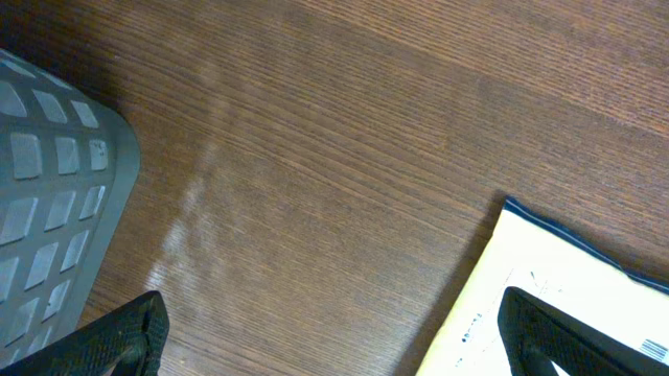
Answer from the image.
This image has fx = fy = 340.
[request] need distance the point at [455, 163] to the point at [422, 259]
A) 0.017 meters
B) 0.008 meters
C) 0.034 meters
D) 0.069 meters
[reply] D) 0.069 meters
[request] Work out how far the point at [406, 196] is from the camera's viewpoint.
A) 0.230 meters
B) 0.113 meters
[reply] A) 0.230 meters
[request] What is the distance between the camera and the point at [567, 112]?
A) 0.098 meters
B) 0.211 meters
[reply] B) 0.211 meters
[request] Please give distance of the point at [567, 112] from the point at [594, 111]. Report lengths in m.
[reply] 0.016 meters
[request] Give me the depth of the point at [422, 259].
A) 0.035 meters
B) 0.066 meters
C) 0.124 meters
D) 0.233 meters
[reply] D) 0.233 meters
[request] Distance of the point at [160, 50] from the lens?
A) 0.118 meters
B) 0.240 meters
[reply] B) 0.240 meters
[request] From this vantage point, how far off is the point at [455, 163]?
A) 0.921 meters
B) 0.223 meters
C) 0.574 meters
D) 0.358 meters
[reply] B) 0.223 meters
